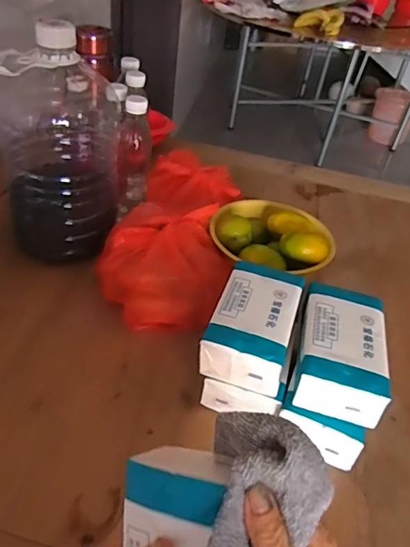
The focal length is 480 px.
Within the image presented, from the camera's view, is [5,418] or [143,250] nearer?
[5,418]

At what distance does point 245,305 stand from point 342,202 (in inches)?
20.17

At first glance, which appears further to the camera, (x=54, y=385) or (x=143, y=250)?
(x=143, y=250)

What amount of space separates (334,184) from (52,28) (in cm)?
67.6

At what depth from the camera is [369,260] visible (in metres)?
0.845

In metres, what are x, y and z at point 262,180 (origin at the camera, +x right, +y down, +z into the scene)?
(0.127, -0.207, 1.066)

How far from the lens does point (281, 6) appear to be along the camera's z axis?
2.482 metres

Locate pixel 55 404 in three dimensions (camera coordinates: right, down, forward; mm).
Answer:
(-176, 153, 555)

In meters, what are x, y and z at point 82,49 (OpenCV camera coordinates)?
(-0.204, -0.372, 0.774)

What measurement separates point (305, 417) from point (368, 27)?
2454mm

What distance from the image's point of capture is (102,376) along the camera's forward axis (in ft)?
1.950

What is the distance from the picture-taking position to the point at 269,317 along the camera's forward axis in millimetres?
543

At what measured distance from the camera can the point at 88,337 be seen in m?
0.630

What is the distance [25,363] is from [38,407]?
0.064 m

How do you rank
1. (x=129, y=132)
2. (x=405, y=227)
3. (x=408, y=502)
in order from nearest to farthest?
1. (x=408, y=502)
2. (x=129, y=132)
3. (x=405, y=227)

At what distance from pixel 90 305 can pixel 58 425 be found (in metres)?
0.183

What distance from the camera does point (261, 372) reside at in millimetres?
518

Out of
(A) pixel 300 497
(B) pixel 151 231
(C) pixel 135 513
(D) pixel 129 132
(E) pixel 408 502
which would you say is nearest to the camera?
(A) pixel 300 497

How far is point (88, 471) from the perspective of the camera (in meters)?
0.506

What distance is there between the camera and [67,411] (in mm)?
553

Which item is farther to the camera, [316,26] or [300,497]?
[316,26]

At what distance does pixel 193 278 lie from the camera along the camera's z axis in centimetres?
64.3

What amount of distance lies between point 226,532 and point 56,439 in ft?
0.984
